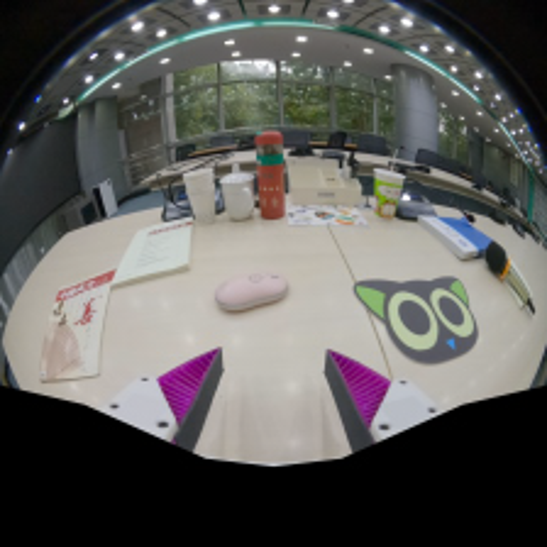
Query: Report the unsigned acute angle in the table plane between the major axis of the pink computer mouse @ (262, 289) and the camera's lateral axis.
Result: 13 deg
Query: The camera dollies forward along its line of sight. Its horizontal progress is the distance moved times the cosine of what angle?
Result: 38 deg
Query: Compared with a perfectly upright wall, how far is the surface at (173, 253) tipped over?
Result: 89 deg
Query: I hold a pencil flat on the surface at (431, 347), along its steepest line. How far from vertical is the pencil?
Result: 89 deg
